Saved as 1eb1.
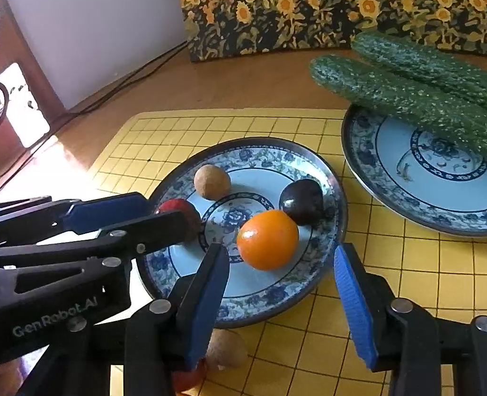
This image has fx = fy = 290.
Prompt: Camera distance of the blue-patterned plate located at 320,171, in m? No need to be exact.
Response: 0.19 m

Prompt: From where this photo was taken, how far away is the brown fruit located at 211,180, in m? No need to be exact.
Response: 0.20 m

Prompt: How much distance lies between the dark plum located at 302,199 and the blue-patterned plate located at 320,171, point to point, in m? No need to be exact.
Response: 0.04 m

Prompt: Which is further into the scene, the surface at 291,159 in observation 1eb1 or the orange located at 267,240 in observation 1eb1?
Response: the surface at 291,159 in observation 1eb1

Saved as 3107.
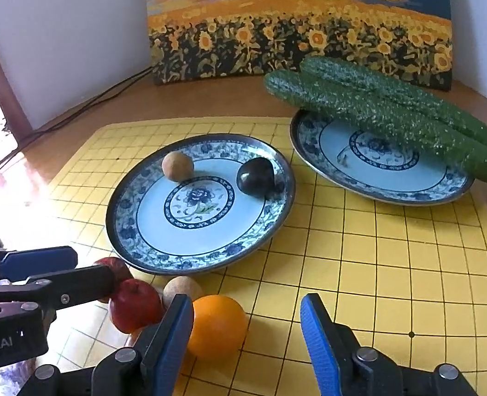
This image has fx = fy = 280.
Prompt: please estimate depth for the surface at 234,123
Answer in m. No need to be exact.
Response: 0.30 m

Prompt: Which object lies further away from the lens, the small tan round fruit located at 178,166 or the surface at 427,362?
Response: the small tan round fruit located at 178,166

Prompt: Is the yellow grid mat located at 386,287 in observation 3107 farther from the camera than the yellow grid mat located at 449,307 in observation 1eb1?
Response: yes

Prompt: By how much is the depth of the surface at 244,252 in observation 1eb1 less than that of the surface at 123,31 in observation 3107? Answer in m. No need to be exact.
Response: 0.29 m

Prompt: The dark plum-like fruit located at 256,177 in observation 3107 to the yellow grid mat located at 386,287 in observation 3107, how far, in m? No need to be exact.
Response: 0.11 m

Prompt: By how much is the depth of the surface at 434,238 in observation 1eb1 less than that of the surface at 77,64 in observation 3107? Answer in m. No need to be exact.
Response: 0.30 m

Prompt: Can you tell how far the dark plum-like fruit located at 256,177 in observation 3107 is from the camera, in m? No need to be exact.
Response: 0.20 m

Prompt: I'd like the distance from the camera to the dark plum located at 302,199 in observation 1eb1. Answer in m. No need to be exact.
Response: 0.17 m

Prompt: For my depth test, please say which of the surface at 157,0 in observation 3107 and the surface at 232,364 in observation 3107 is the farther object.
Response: the surface at 157,0 in observation 3107

